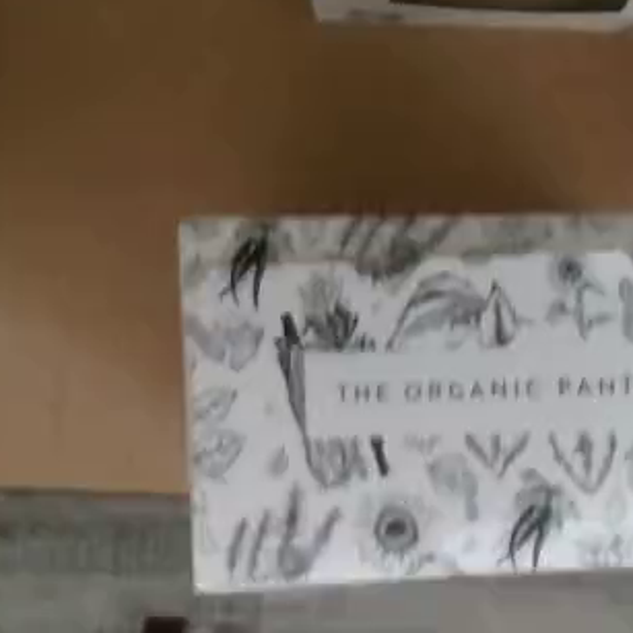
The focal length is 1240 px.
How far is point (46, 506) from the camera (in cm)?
46.8
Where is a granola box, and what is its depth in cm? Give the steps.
Pixel: (434, 396)
Endpoints: (540, 218), (554, 570)
Span in pixels = sqrt((554 - 540)^2 + (570 - 218)^2) = 352 px
Physical span: about 6.0 cm
Distance from the camera = focal length * physical span / span in pixels = 1240 * 6.0 / 352 = 21.1 cm
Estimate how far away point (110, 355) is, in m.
0.399
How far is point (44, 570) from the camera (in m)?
0.465
